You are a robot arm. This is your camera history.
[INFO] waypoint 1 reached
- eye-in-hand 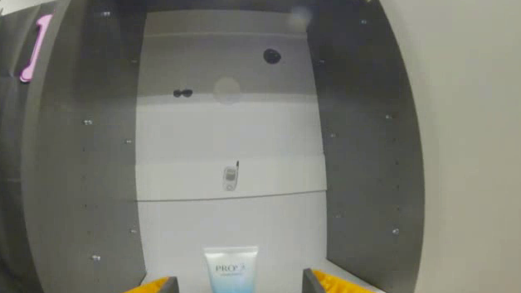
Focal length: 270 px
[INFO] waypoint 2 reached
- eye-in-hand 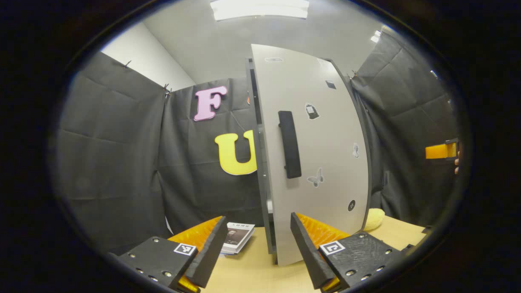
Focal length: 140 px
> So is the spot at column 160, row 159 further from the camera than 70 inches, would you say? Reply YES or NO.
NO
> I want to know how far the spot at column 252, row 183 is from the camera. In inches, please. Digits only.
33.3
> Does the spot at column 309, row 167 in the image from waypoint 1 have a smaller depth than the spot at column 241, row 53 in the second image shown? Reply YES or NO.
YES
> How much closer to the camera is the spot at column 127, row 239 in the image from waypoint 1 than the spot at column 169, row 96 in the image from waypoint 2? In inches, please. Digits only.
25.7
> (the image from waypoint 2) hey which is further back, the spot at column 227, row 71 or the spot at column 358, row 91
spot at column 227, row 71
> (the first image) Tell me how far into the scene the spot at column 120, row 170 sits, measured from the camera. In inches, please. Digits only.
14.4
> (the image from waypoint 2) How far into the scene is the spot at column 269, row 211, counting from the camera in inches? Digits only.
15.2
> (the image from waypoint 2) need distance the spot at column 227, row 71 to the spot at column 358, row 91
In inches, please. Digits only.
85.5
